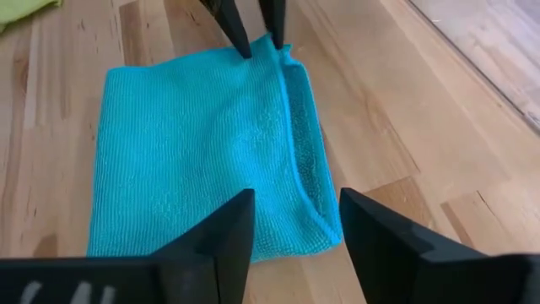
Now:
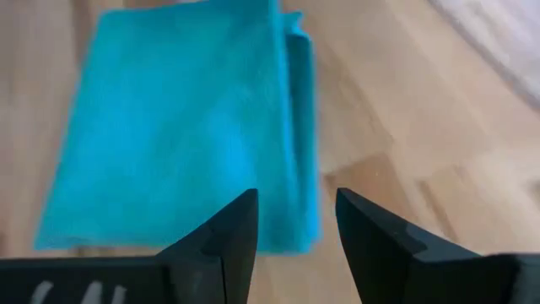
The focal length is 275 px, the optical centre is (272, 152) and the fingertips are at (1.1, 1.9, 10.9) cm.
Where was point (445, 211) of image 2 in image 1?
[466, 232]
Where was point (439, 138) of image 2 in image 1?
[462, 166]
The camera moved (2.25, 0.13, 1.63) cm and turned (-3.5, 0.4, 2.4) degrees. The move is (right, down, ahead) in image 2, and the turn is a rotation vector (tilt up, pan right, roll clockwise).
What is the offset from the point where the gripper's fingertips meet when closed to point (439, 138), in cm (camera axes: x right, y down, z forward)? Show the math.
Same point in image 1: (462, 166)
Lens distortion: small
Without the rotation = (462, 166) rotated by (3.5, -0.4, -2.4) degrees = (459, 141)
Shift in x = 459 − 439 = 20 px
Pixels from centre = 459 − 272 = 187 px
Depth = (focal length × move right − pixels from centre × move ahead) / shift = (275 × 2.25 − 187 × 1.63) / 20 = (618.75 − 304.81) / 20 = 313.94 / 20 = 15.7 cm
Right of the camera = (x − centre x) × depth / focal length = (439 − 272) × 15.7 / 275 = 9.5 cm
Down from the camera = (y − centre y) × depth / focal length = (138 − 152) × 15.7 / 275 = -0.8 cm
Offset = (right, down, depth) − fingertips = (9.5, -0.8, 15.7) − (1.1, 1.9, 10.9) = (8.4, -2.7, 4.8) cm
Would the fingertips close on that exact spot? no
